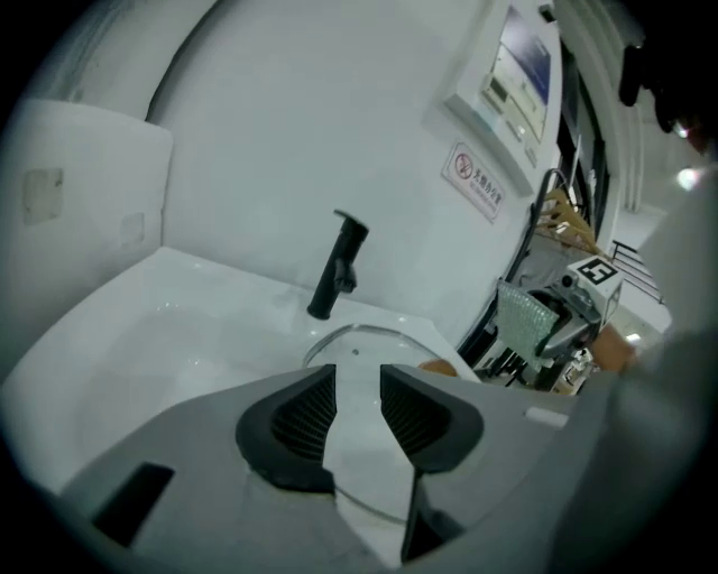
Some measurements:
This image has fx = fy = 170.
1. Depth reading at the spot at pixel [315, 345]?
22.1 cm.
2. Please tell me the depth of the spot at pixel [237, 224] as seen from the camera.
28.8 cm.
3. How far back from the lens is the spot at pixel [229, 306]?
22.7 cm.
4. How far back from the lens is the spot at pixel [482, 266]?
48.7 cm.
5. Out of the spot at pixel [294, 422] and the spot at pixel [366, 313], which is closer in?
The spot at pixel [294, 422].
